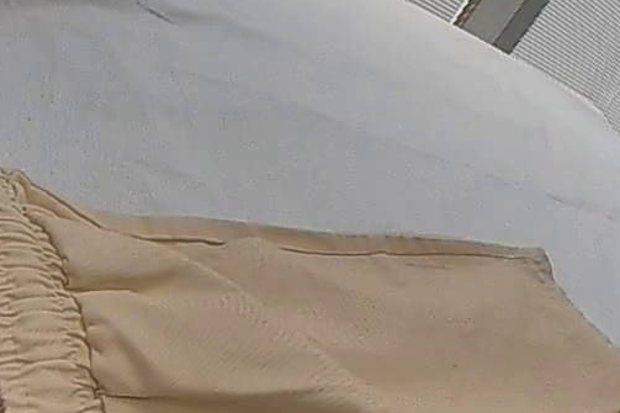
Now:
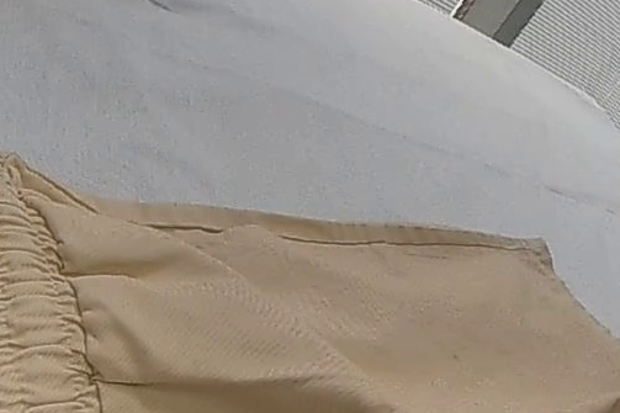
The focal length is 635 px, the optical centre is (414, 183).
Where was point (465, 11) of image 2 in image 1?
[465, 19]
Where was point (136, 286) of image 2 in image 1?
[139, 301]
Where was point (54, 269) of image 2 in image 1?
[59, 285]
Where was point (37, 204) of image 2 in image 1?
[42, 220]
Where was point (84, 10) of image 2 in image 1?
[86, 23]
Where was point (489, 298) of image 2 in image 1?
[489, 308]
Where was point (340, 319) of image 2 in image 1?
[341, 331]
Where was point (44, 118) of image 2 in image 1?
[48, 133]
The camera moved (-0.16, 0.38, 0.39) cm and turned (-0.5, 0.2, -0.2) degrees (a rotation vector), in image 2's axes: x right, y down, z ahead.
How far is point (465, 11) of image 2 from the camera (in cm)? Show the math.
Match in image 1: (465, 19)
Lens distortion: small
Without the rotation = (465, 19) rotated by (0.5, -0.2, 0.2) degrees = (463, 13)
Shift in x = 463 - 465 = -2 px, too small to triangulate
Depth ~ 151.0 cm
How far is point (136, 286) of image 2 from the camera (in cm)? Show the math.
Match in image 1: (139, 301)
Lens distortion: too large to triangulate
Depth ~ 19.2 cm
